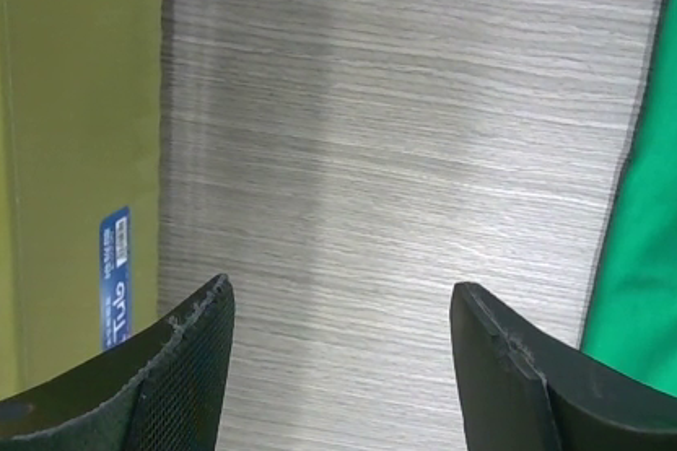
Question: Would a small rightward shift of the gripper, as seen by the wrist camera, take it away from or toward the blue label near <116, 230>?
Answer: away from

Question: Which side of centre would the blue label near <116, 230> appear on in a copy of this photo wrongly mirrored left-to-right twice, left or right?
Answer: left

